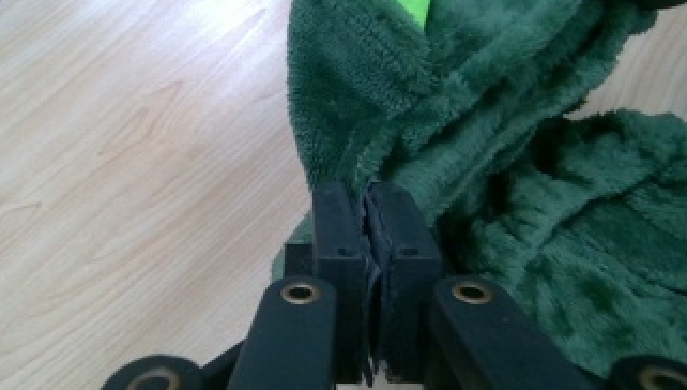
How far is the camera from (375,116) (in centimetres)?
11.6

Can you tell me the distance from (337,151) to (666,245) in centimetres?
12.2

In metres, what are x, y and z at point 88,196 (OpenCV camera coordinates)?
(-0.128, 0.001, 0.224)

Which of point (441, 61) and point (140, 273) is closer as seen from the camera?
point (441, 61)

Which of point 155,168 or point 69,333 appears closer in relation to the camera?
point 69,333

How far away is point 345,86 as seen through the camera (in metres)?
0.113

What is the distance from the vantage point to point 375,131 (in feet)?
0.380

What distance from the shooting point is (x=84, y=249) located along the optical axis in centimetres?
20.8

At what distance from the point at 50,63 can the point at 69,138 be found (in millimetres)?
72

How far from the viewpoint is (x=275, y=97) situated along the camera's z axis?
24.6 cm

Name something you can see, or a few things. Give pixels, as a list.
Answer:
- green plush (497, 151)

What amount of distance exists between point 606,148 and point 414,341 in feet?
0.444

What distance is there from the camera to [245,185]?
21.9 cm

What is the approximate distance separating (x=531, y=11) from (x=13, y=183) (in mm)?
252

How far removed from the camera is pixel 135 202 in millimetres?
219

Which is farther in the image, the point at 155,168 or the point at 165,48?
the point at 165,48

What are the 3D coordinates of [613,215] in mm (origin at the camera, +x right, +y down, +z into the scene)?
(95, 7, 172)

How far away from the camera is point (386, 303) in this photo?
0.270ft
